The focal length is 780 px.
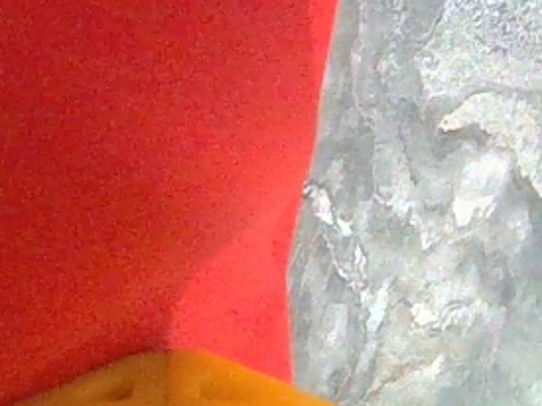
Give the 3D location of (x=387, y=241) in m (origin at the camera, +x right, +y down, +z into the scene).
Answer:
(0.019, 0.006, 0.135)

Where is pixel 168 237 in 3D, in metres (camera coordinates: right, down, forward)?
(-0.012, 0.004, 0.087)

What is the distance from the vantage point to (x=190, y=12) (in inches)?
3.11

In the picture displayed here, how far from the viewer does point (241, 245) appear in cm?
10.0

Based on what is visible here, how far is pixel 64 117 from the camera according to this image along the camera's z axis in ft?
0.23

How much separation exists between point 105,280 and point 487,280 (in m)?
0.12

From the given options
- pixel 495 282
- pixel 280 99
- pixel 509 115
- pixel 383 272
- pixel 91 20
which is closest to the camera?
pixel 91 20

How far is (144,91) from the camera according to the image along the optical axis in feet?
0.25

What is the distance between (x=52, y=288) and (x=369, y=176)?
0.199 ft

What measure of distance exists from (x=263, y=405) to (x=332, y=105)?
0.04 meters

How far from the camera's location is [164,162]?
83 millimetres

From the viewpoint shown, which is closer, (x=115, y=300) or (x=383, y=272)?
(x=115, y=300)

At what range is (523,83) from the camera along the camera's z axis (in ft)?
0.53

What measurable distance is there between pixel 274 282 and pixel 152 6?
46mm

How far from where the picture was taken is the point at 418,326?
6.13 inches

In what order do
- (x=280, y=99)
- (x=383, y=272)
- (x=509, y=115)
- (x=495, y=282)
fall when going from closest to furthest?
(x=280, y=99) < (x=383, y=272) < (x=509, y=115) < (x=495, y=282)

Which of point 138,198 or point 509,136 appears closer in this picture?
point 138,198

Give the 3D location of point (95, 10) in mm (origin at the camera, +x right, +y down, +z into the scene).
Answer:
(-16, -18, 69)

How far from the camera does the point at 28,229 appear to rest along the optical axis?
7.2 centimetres

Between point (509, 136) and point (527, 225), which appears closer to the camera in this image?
point (509, 136)

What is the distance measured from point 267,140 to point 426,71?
4.3 centimetres

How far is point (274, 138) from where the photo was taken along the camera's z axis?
9.7 centimetres
